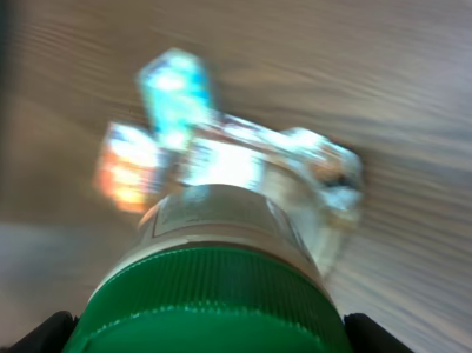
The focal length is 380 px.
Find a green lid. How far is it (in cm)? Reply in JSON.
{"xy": [208, 330], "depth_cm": 6.6}
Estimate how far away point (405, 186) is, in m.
0.267
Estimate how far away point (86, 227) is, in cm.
45.7
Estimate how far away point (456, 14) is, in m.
0.243
